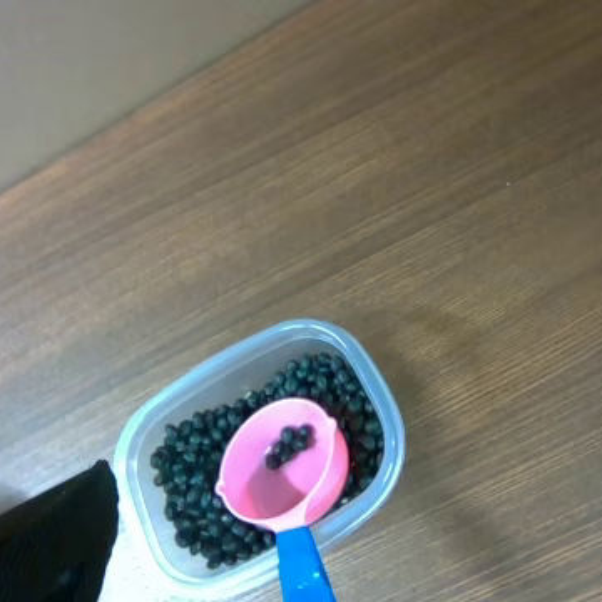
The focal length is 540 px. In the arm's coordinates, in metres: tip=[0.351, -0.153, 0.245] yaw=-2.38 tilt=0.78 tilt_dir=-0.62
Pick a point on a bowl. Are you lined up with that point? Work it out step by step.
Bowl: at (236, 373)
Where the gripper would land if it went straight down: (456, 492)
Offset right in the image ≈ -0.125 m
Offset up in the image ≈ 0.065 m
Image right, in the arm's axes = (cos(yaw), sin(yaw)) = (cos(-2.38), sin(-2.38)) = (-0.724, -0.690)
Image up, in the arm's axes = (-sin(yaw), cos(yaw)) = (0.690, -0.724)
Move = offset right × image right + offset up × image up = -0.125 × (-0.724, -0.690) + 0.065 × (0.690, -0.724) = (0.135, 0.039) m
Goal = tip + move = (0.351, -0.153) + (0.135, 0.039) = (0.486, -0.114) m
Length of the move = √(0.135² + 0.039²) = 0.141 m
Lined up (within 0.02 m)? 0.141 ≥ 0.02, so no
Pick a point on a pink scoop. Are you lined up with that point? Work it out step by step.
Pink scoop: at (270, 494)
Where the gripper would land if it went straight down: (456, 492)
Offset right in the image ≈ -0.107 m
Offset up in the image ≈ -0.003 m
Image right, in the arm's axes = (cos(yaw), sin(yaw)) = (cos(-2.38), sin(-2.38)) = (-0.724, -0.690)
Image up, in the arm's axes = (-sin(yaw), cos(yaw)) = (0.690, -0.724)
Move = offset right × image right + offset up × image up = -0.107 × (-0.724, -0.690) + (-0.003) × (0.690, -0.724) = (0.075, 0.076) m
Goal = tip + move = (0.351, -0.153) + (0.075, 0.076) = (0.426, -0.077) m
Length of the move = √(0.075² + 0.076²) = 0.107 m
Lined up (within 0.02 m)? 0.107 ≥ 0.02, so no
